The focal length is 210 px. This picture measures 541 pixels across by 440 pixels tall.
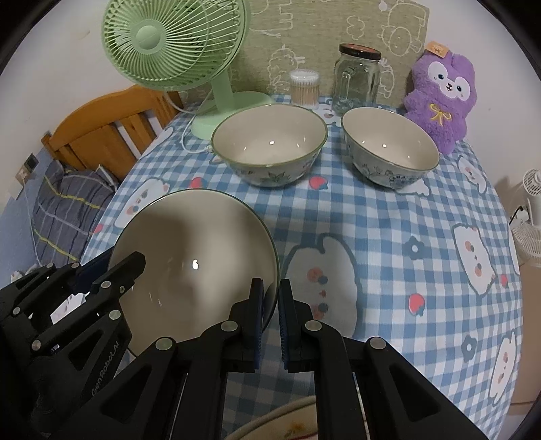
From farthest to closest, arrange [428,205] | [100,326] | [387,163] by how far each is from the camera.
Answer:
[428,205], [387,163], [100,326]

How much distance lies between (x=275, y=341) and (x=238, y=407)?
75mm

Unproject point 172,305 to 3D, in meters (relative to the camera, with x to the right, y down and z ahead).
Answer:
(-0.077, 0.058, 0.147)

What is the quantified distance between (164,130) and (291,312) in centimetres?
44.8

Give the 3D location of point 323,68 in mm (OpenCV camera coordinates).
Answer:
(111, -332, 314)

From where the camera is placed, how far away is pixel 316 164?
0.877 ft

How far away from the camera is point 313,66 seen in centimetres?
31.7

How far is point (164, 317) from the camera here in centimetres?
13.9

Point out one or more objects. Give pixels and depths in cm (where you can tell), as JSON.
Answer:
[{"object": "cotton-swab tub", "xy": [304, 87], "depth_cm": 30.1}, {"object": "small bowl", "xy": [390, 146], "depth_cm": 23.1}, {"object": "table", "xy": [389, 237], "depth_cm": 20.3}, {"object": "fuzzy purple plush", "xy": [441, 98]}, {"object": "glass jar", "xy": [357, 78]}, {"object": "glossy medium bowl", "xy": [269, 144], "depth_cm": 25.1}]

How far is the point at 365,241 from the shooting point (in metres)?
0.20

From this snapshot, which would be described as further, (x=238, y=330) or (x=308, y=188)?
(x=308, y=188)

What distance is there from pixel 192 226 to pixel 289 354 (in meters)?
0.12

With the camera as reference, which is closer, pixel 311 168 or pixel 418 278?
pixel 418 278

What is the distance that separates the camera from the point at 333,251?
20.3 centimetres

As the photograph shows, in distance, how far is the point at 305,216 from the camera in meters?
0.23

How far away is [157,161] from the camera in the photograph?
12.34 inches

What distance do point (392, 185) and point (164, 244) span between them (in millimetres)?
240

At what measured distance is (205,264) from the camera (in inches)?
6.28
